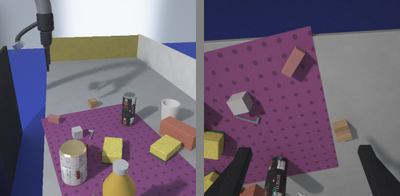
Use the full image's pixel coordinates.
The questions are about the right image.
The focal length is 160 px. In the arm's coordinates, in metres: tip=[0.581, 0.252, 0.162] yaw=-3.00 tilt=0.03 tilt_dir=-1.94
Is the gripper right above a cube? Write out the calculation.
Cube: at (240, 103)
Spot straight below the gripper: (302, 57)
Offset right in the picture ≈ -0.127 m
Offset up in the picture ≈ -0.083 m
Picture right, in the arm's axes = (cos(yaw), sin(yaw)) = (cos(-3.00), sin(-3.00)) = (-0.990, -0.141)
Picture up, in the arm's axes = (-sin(yaw), cos(yaw)) = (0.141, -0.990)
Move = offset right × picture right + offset up × picture up = -0.127 × (-0.990, -0.141) + (-0.083) × (0.141, -0.990) = (0.114, 0.100) m
Target = tip + move = (0.581, 0.252) + (0.114, 0.100) = (0.695, 0.352) m
Distance to move = √(0.114² + 0.100²) = 0.152 m
Lined up (within 0.02 m)? 0.152 ≥ 0.02, so no
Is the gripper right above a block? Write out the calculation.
Block: at (293, 61)
Spot straight below the gripper: (302, 57)
Offset right in the picture ≈ -0.016 m
Offset up in the picture ≈ 0.001 m
Picture right, in the arm's axes = (cos(yaw), sin(yaw)) = (cos(-3.00), sin(-3.00)) = (-0.990, -0.141)
Picture up, in the arm's axes = (-sin(yaw), cos(yaw)) = (0.141, -0.990)
Move = offset right × picture right + offset up × picture up = -0.016 × (-0.990, -0.141) + 0.001 × (0.141, -0.990) = (0.016, 0.001) m
Target = tip + move = (0.581, 0.252) + (0.016, 0.001) = (0.597, 0.253) m
Distance to move = √(0.016² + 0.001²) = 0.016 m
Lined up (within 0.02 m)? 0.016 < 0.02, so yes
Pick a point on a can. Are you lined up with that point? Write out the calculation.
Can: at (276, 177)
Spot straight below the gripper: (302, 57)
Offset right in the picture ≈ -0.067 m
Offset up in the picture ≈ -0.278 m
Picture right, in the arm's axes = (cos(yaw), sin(yaw)) = (cos(-3.00), sin(-3.00)) = (-0.990, -0.141)
Picture up, in the arm's axes = (-sin(yaw), cos(yaw)) = (0.141, -0.990)
Move = offset right × picture right + offset up × picture up = -0.067 × (-0.990, -0.141) + (-0.278) × (0.141, -0.990) = (0.027, 0.285) m
Target = tip + move = (0.581, 0.252) + (0.027, 0.285) = (0.608, 0.537) m
Distance to move = √(0.027² + 0.285²) = 0.286 m
Lined up (within 0.02 m)? 0.286 ≥ 0.02, so no
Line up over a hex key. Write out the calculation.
Hex key: at (249, 119)
Spot straight below the gripper: (302, 57)
Offset right in the picture ≈ -0.128 m
Offset up in the picture ≈ -0.147 m
Picture right, in the arm's axes = (cos(yaw), sin(yaw)) = (cos(-3.00), sin(-3.00)) = (-0.990, -0.141)
Picture up, in the arm's axes = (-sin(yaw), cos(yaw)) = (0.141, -0.990)
Move = offset right × picture right + offset up × picture up = -0.128 × (-0.990, -0.141) + (-0.147) × (0.141, -0.990) = (0.106, 0.164) m
Target = tip + move = (0.581, 0.252) + (0.106, 0.164) = (0.687, 0.416) m
Distance to move = √(0.106² + 0.164²) = 0.195 m
Lined up to begin with (within 0.02 m)? 0.195 ≥ 0.02, so no
